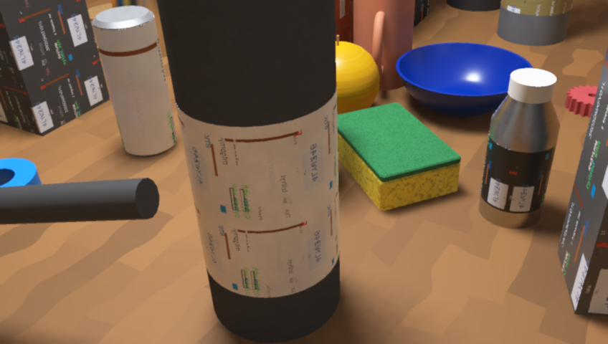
Comparing the bowl at (x=459, y=77) and the bottle at (x=520, y=151), the more distant object is the bowl.
The can at (x=136, y=79) appears at a camera distance of 51.8 cm.
Measured from the camera, the spot at (x=70, y=236) is 46.7 cm away.
In this image, the depth of the spot at (x=1, y=273) is roughly 43.5 cm.
In terms of distance to the camera, between the gear at (x=581, y=99) and the spot at (x=591, y=147) the larger belongs to the gear at (x=581, y=99).
The photo places the spot at (x=287, y=231) at a depth of 32.1 cm.
